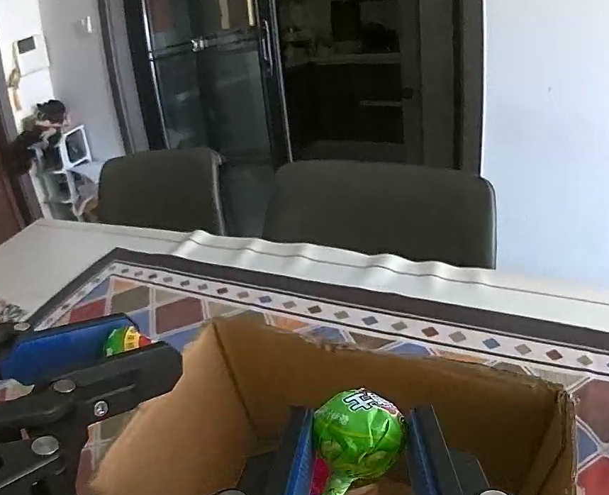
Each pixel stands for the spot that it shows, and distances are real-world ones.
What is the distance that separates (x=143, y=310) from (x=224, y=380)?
33.4cm

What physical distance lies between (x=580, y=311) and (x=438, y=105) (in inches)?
42.74

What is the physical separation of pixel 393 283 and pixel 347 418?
0.476 m

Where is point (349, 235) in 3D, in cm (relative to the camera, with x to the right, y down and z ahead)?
(6.9, -1.9, 67.7)

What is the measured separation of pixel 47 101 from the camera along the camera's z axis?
1.974 meters

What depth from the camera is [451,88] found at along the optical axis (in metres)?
1.295

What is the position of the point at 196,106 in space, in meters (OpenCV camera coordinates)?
(-0.477, -0.613, 1.795)

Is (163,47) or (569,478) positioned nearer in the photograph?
(569,478)

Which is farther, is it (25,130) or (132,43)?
(25,130)

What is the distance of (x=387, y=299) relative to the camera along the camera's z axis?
0.538 m

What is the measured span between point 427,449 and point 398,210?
0.571 m

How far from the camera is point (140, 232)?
2.749 feet

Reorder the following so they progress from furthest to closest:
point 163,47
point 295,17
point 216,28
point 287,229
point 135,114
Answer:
point 295,17 > point 135,114 > point 163,47 > point 216,28 > point 287,229

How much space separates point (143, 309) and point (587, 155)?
1179 mm

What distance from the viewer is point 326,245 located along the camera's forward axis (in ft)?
2.274

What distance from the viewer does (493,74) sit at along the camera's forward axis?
3.527 feet

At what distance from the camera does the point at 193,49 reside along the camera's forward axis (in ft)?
5.381

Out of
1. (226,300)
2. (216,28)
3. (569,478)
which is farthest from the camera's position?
(216,28)

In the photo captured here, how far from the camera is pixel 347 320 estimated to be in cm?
51.3

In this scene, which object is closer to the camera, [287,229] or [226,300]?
[226,300]

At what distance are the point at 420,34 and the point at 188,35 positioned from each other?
93.0cm

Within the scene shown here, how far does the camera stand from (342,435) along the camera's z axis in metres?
0.102

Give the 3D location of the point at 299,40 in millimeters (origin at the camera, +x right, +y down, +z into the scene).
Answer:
(-85, -1738, 3390)
